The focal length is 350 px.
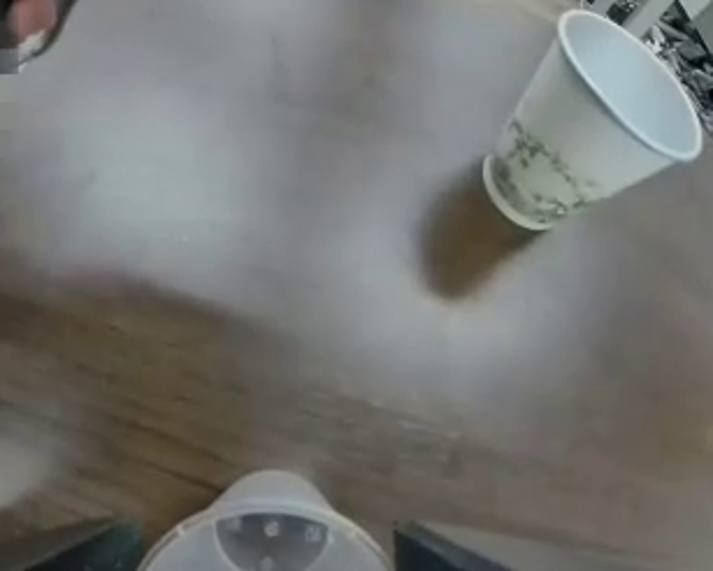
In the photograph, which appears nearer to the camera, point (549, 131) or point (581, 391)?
point (549, 131)

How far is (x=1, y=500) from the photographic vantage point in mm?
92

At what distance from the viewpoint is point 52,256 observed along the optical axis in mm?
136

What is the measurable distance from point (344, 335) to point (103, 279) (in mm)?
118

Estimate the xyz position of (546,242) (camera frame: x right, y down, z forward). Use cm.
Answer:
(10.4, -2.5, 19.1)

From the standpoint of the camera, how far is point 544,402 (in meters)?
0.16

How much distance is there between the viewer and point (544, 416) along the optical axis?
6.32 inches

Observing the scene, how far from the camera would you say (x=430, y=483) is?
0.460 ft

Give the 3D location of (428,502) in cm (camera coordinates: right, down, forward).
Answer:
(3.6, 9.3, 13.8)

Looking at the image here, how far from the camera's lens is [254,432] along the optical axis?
0.13 m

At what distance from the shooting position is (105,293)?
0.449 ft

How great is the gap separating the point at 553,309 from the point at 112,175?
0.787 feet

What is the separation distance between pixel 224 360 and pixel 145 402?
41 mm

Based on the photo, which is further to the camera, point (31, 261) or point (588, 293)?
point (588, 293)

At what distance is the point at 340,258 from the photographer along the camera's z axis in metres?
0.16

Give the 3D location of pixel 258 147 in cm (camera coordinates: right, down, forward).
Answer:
(-4.8, -7.3, 17.5)

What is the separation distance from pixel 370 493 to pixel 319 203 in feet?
0.44

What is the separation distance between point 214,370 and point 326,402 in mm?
50

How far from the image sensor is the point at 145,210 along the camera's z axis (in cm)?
15.3

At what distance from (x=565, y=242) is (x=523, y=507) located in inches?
5.48
